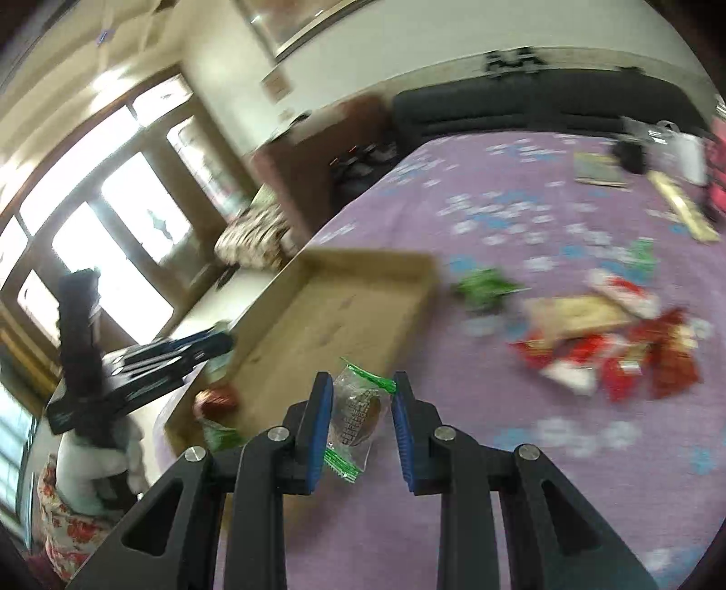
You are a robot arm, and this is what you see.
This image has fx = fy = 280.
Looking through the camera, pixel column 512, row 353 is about 0.6 feet away.
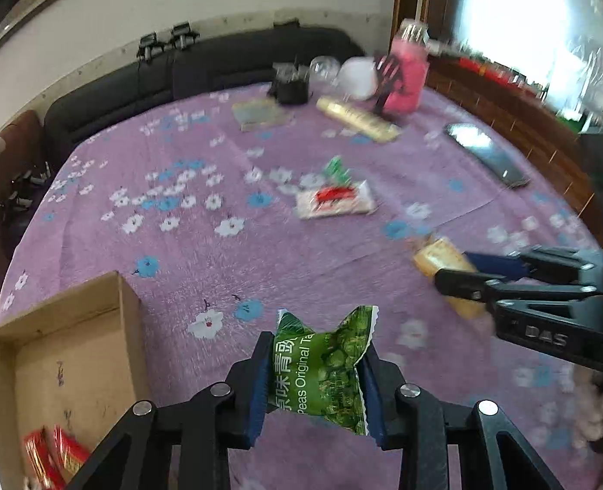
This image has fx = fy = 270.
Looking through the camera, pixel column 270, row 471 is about 0.4 feet away.
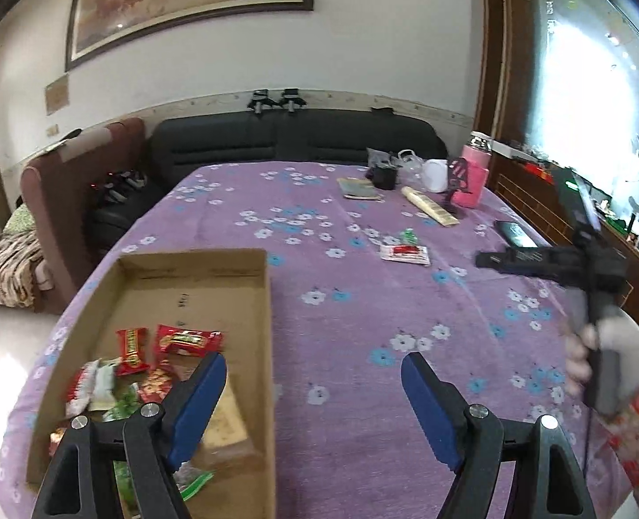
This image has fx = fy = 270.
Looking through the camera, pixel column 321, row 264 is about 1.2 feet away.
